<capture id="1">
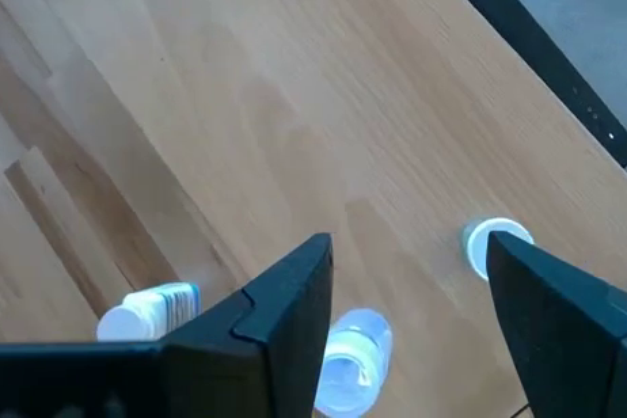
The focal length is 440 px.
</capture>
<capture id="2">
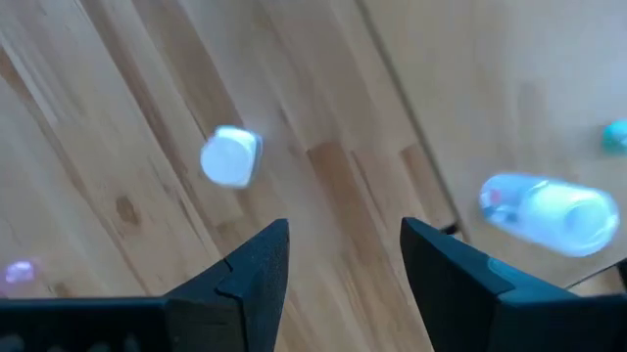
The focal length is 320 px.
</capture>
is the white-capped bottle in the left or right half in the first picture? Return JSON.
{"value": "left"}
